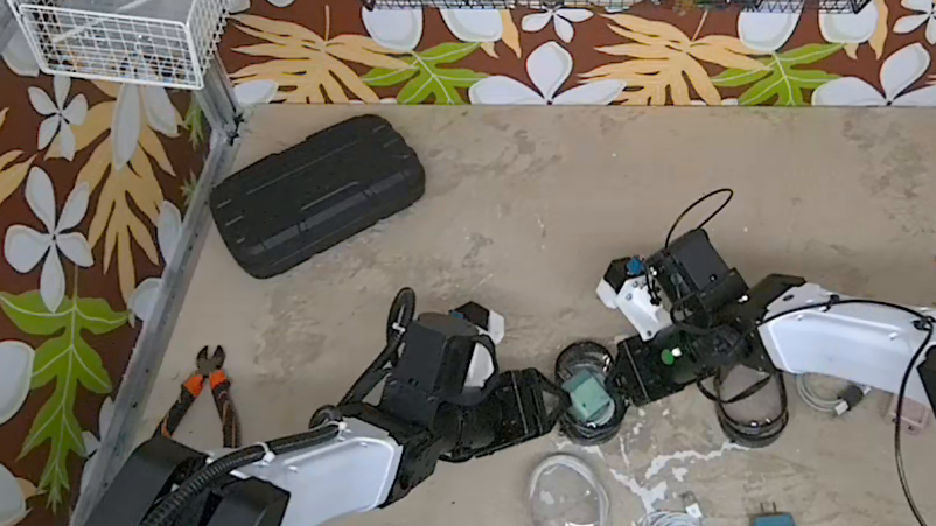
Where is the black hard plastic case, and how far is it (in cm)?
(273, 210), 104.4 cm
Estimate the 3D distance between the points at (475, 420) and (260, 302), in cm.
39.4
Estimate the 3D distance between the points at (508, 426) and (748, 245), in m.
0.424
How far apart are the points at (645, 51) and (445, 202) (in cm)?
34.7
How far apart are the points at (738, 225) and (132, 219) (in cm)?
74.9
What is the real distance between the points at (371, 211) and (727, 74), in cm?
53.5
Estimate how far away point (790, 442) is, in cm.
92.3
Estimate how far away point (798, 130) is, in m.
1.226
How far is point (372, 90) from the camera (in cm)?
124.4
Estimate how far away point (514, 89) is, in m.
1.244
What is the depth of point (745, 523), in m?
0.870
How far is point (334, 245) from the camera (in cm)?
108.4
